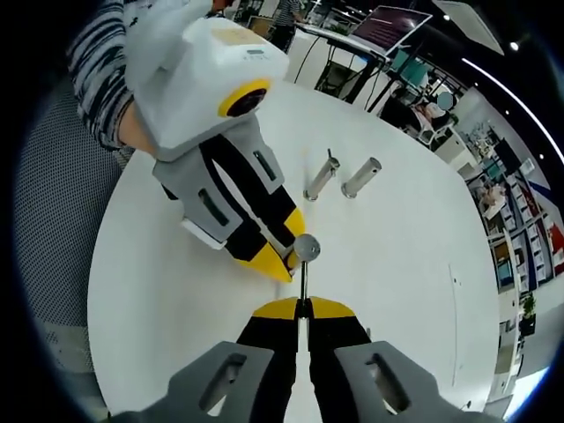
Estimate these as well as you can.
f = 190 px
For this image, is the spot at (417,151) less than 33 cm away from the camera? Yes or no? No
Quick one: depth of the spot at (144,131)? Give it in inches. Roughly 2.5 in.
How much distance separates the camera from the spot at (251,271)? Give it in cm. Roughly 16.6 cm.
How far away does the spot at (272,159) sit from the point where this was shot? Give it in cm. Its depth is about 14.1 cm.
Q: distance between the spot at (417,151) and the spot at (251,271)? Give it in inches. Roughly 23.4 in.
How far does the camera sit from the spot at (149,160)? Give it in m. I'd estimate 0.175 m.
